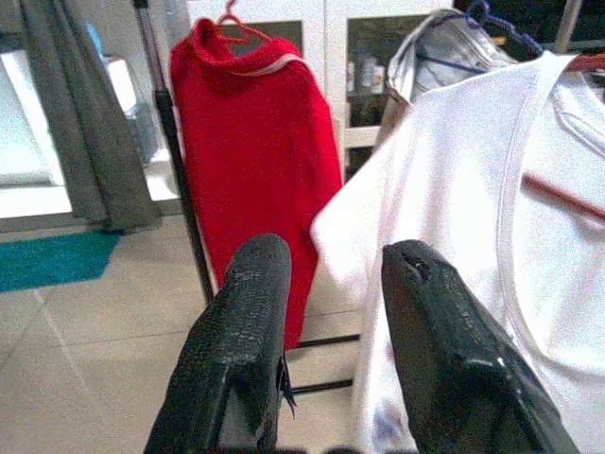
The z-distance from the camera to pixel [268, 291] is 7.3 centimetres.
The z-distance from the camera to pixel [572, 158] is 28.1 centimetres.
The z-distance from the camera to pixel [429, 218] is 32.1 centimetres.
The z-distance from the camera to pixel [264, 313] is 6.8 centimetres.
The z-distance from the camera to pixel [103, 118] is 122.7 centimetres.
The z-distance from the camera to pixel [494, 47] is 67.8 centimetres.
